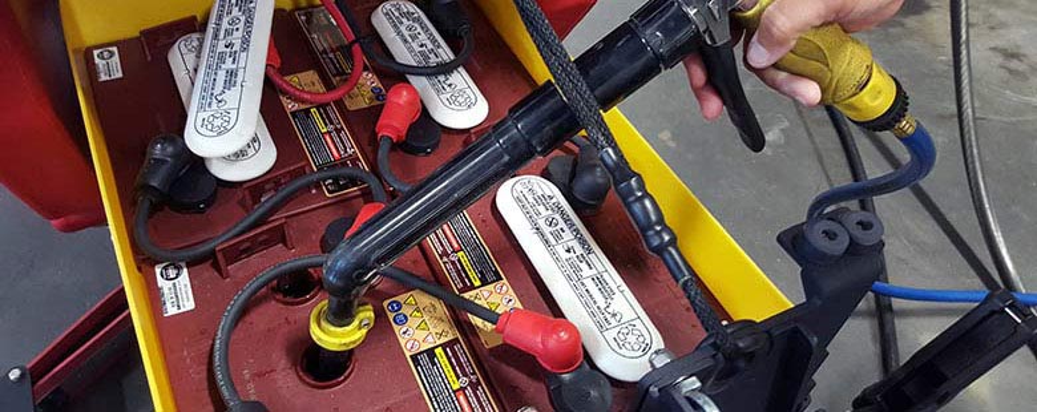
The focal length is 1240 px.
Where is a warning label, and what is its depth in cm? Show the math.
Pixel: (584, 269)
Edge pixels: (520, 180), (644, 355)
Size in the image = √((644 − 520)² + (355 − 180)²) = 214 px
Real size ≈ 17.1 cm
Depth = focal length × real size ÷ size in the image = 1240 × 17.1 ÷ 214 = 99.1 cm
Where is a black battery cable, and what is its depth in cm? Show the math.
Pixel: (178, 161)
Edge pixels: (138, 204), (383, 188)
Size in the image = √((383 − 138)² + (204 − 188)²) = 246 px
Real size ≈ 19.6 cm
Depth = focal length × real size ÷ size in the image = 1240 × 19.6 ÷ 246 = 98.8 cm
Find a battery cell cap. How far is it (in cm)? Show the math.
Pixel: (578, 277)
Edge pixels: (512, 178), (645, 372)
Size in the image = √((645 − 512)² + (372 − 178)²) = 235 px
Real size ≈ 18.7 cm
Depth = focal length × real size ÷ size in the image = 1240 × 18.7 ÷ 235 = 98.7 cm
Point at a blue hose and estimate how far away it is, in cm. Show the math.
Pixel: (884, 181)
Edge pixels: (807, 218), (935, 148)
Size in the image = √((935 − 807)² + (218 − 148)²) = 146 px
Real size ≈ 10.8 cm
Depth = focal length × real size ÷ size in the image = 1240 × 10.8 ÷ 146 = 91.7 cm
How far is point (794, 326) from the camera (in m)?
0.783
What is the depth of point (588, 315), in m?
0.955
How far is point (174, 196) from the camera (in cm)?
99.6
